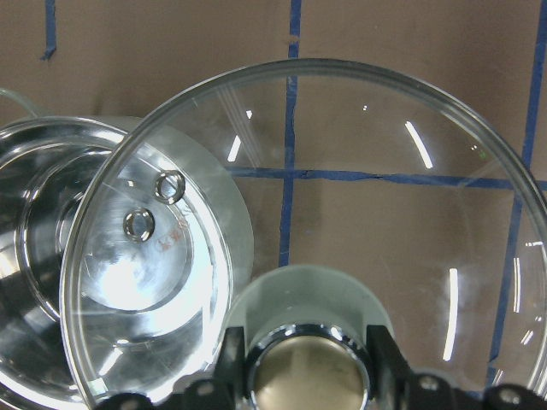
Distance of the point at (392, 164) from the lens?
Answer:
39.7 centimetres
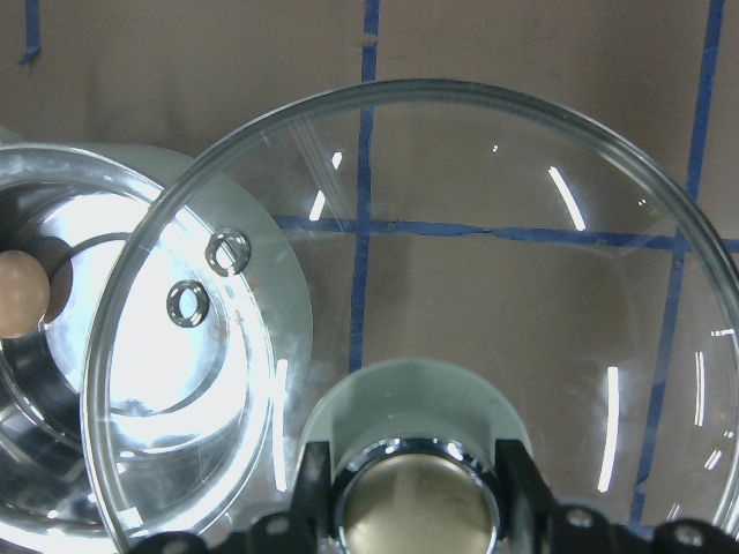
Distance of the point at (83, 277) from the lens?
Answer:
36.9 centimetres
